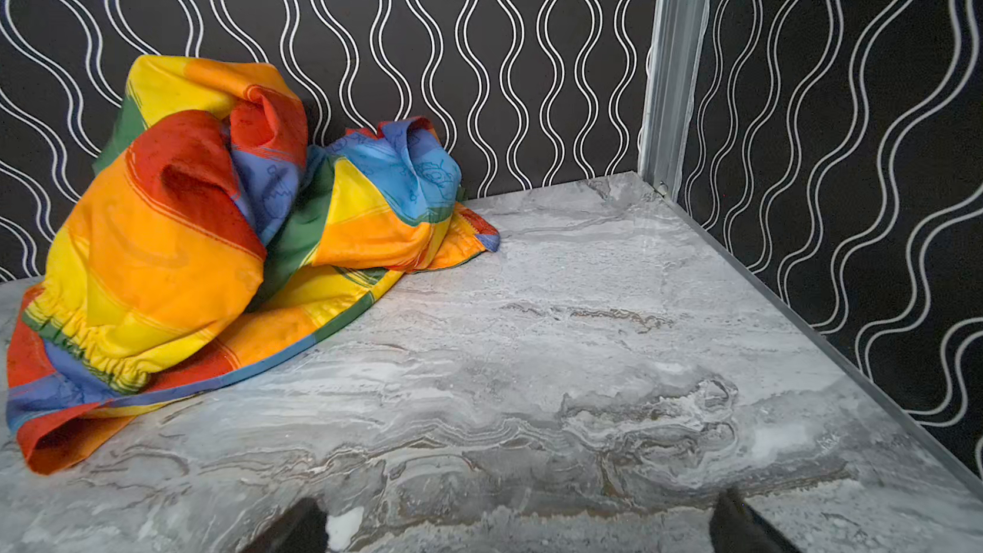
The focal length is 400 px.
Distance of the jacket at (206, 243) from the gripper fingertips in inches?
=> Around 9.5 inches.
